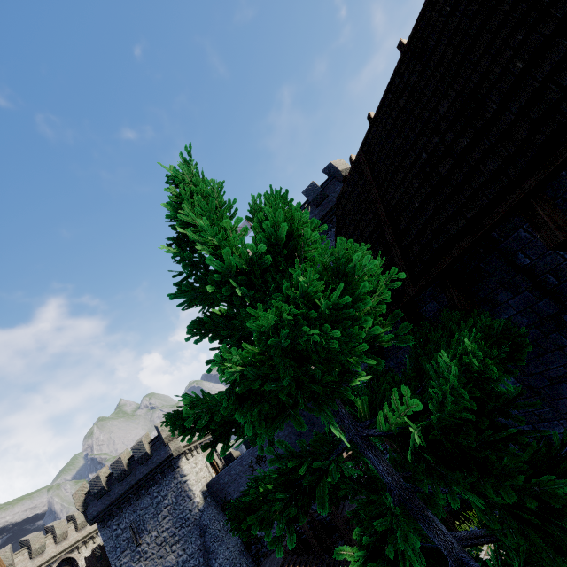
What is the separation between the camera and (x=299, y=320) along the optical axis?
74.5 inches

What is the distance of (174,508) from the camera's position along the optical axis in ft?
81.8

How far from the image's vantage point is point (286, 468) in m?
3.06

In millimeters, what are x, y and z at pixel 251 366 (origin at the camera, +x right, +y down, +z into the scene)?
(-225, 575, 1969)

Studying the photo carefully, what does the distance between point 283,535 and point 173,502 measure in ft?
32.9

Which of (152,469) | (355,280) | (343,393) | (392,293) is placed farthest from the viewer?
(152,469)

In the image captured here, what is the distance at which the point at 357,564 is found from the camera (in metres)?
2.39

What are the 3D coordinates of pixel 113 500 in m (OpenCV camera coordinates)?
(-15.42, 19.69, 25.77)

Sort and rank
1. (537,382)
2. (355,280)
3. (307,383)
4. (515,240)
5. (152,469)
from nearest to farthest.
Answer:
(307,383) → (355,280) → (515,240) → (537,382) → (152,469)

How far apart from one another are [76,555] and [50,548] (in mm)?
3375

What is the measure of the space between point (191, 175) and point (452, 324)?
418cm

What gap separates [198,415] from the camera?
2.88 metres

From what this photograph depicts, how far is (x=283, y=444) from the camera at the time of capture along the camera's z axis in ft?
9.98

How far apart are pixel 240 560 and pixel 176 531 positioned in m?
6.04

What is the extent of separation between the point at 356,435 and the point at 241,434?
1.17m

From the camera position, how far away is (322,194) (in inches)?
902

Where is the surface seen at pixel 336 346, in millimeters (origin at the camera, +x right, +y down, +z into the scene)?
(372, 447, 1999)

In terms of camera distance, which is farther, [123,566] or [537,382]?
[123,566]

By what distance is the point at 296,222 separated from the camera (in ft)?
8.73

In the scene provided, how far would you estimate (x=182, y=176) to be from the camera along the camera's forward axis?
3.92 metres

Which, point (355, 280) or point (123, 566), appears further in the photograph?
point (123, 566)

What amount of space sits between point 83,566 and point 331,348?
159 feet

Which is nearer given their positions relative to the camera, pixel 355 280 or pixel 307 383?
pixel 307 383
